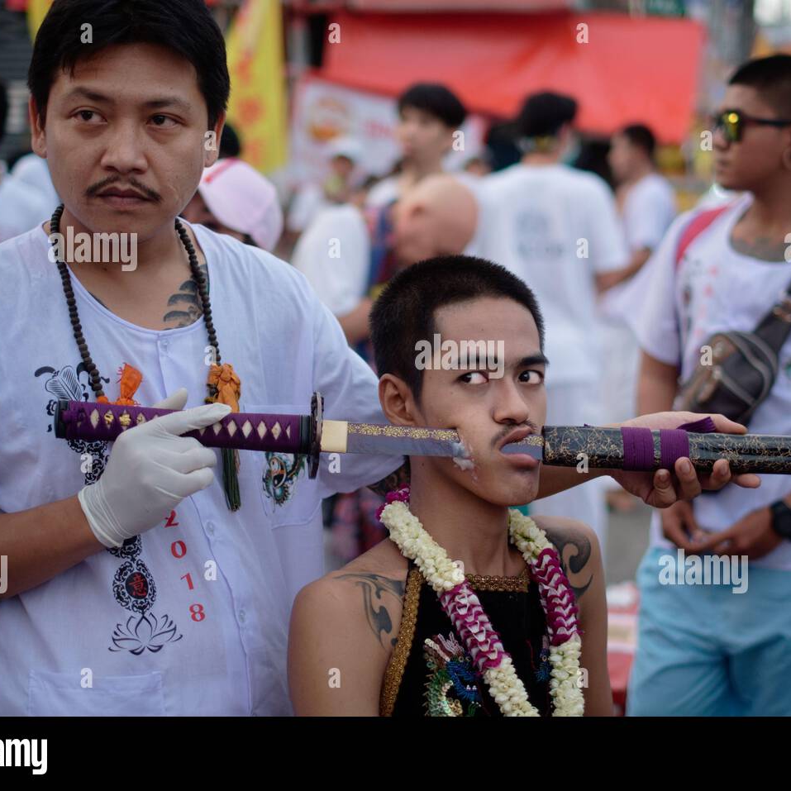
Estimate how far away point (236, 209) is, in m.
3.582
